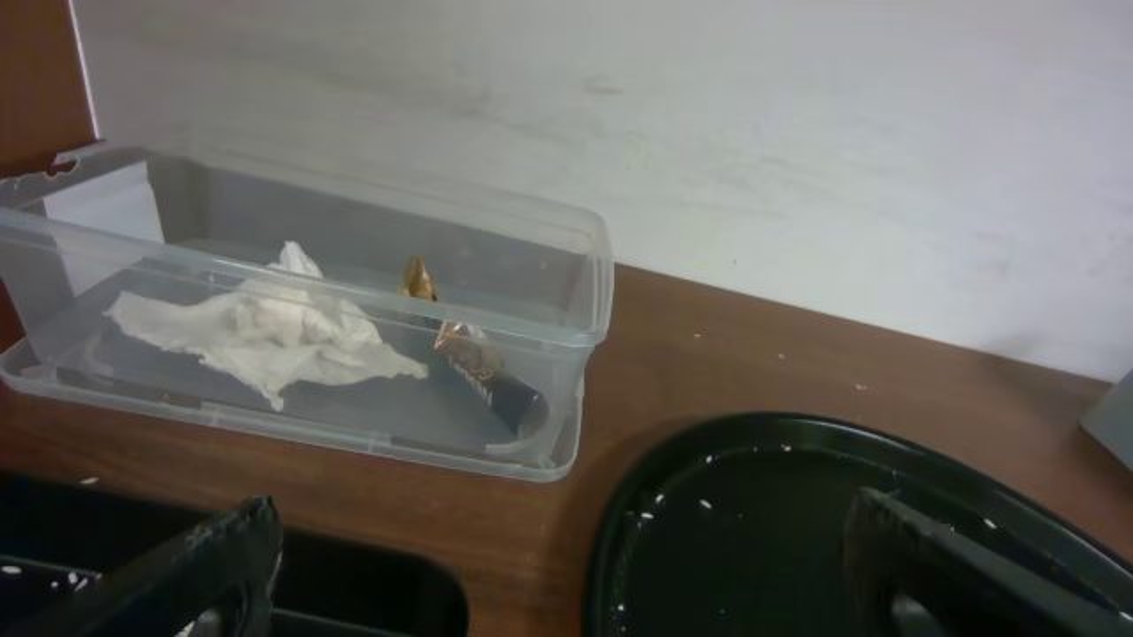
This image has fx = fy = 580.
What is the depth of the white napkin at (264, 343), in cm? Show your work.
True size: about 15.4 cm
Edges: (111, 309), (397, 374)
Apparent size = sqrt((397 - 111)^2 + (374 - 309)^2) = 293 px
Depth = focal length * true size / apparent size = 580 * 15.4 / 293 = 30.5 cm
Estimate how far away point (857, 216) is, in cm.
58.4
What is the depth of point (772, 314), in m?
0.605
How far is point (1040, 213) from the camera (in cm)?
56.5
